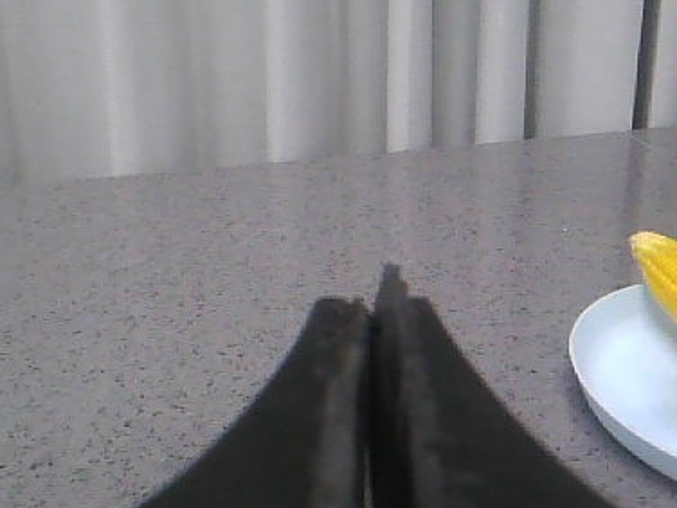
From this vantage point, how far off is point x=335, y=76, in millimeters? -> 776 mm
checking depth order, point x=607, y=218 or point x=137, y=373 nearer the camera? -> point x=137, y=373
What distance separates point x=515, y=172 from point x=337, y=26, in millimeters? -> 201 mm
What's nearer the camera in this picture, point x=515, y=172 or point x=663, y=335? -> point x=663, y=335
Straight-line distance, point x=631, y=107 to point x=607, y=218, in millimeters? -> 241 mm
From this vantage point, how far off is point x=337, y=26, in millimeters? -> 758 mm
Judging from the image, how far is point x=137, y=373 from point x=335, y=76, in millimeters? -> 388 mm
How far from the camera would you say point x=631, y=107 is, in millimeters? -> 833 mm
